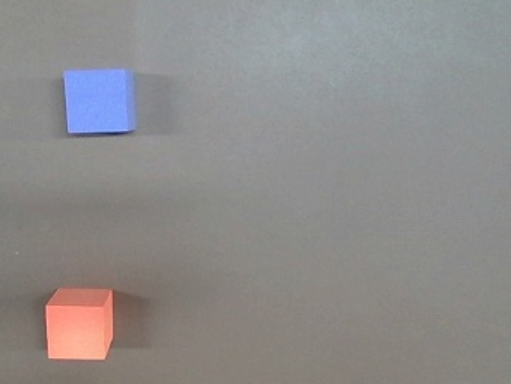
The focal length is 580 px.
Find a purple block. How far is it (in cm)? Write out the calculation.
Position in the image: (96, 103)
Edges: (65, 102), (134, 100)
Span in the image = sqrt((134 - 65)^2 + (102 - 100)^2) = 69 px
Actual span: about 6.7 cm
Depth = focal length * actual span / span in the image = 580 * 6.7 / 69 = 56.3 cm
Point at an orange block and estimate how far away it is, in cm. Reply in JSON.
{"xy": [80, 324], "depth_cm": 61.4}
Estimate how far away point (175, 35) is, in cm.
60.6
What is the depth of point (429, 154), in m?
0.627
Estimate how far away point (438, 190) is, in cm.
63.6
